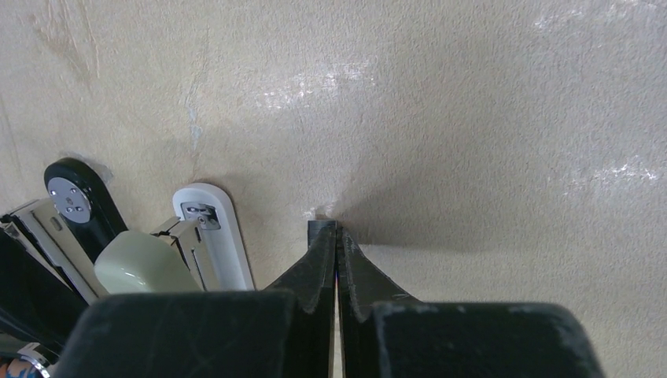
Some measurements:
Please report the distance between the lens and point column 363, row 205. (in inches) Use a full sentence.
Point column 363, row 205 has a depth from the camera of 5.6 in.
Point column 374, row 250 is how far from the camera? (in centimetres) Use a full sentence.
The distance between the lens and point column 374, row 250 is 15.0 cm.
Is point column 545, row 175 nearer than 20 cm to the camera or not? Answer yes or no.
Yes
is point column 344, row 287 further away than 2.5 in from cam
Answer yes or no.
Yes
